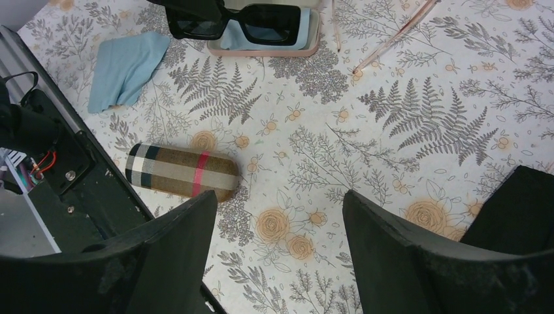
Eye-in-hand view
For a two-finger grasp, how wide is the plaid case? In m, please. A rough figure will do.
0.06 m

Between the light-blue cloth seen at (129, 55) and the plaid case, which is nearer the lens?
The plaid case

